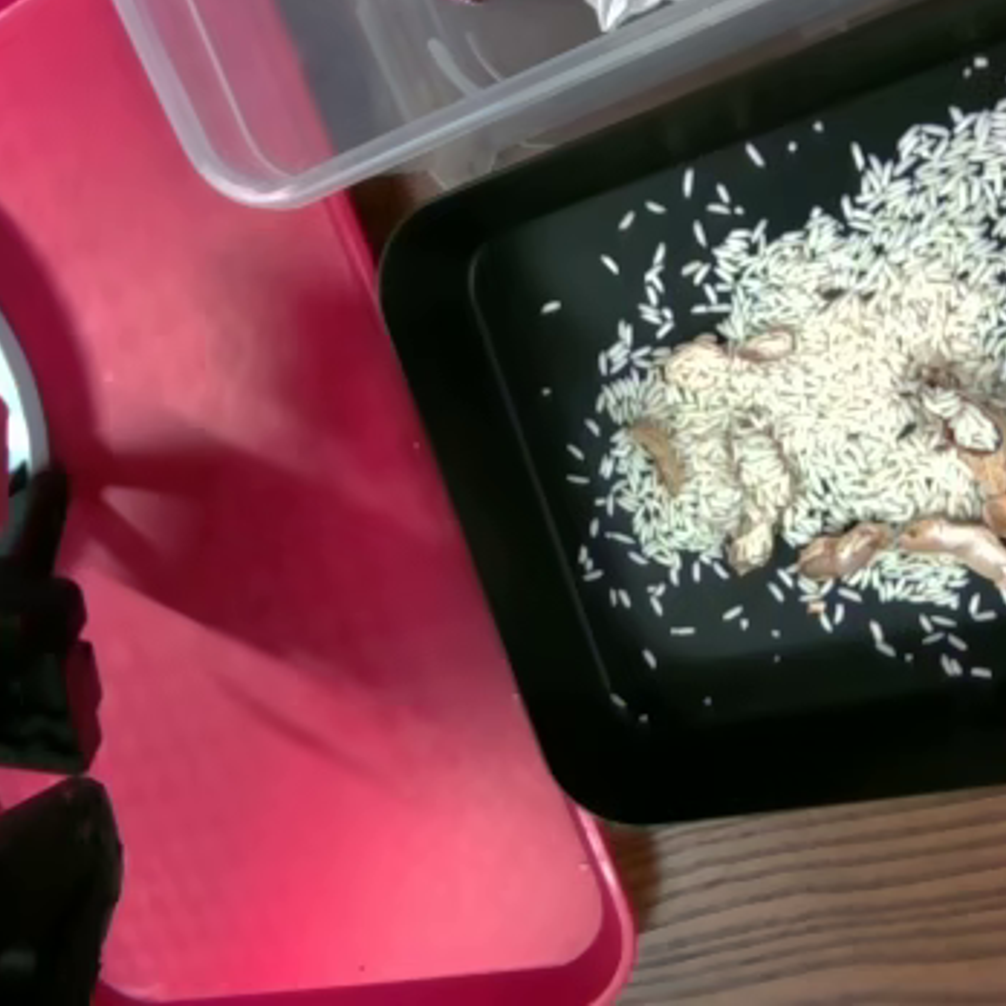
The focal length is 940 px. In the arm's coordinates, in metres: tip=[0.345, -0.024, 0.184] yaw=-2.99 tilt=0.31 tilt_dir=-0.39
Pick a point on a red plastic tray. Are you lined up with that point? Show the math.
Red plastic tray: at (365, 860)
Where the gripper would land: (745, 441)
Offset right in the picture ≈ -0.136 m
Offset up in the picture ≈ -0.177 m
Picture right, in the arm's axes = (cos(yaw), sin(yaw)) = (cos(-2.99), sin(-2.99)) = (-0.989, -0.151)
Picture up, in the arm's axes = (-sin(yaw), cos(yaw)) = (0.151, -0.989)
Move = offset right * picture right + offset up * picture up = -0.136 * (-0.989, -0.151) + (-0.177) * (0.151, -0.989) = (0.108, 0.196) m
Goal = tip + move = (0.345, -0.024) + (0.108, 0.196) = (0.453, 0.172) m
Distance to move = sqrt(0.108^2 + 0.196^2) = 0.224 m
Lined up (within 0.02 m)? 0.224 >= 0.02, so no
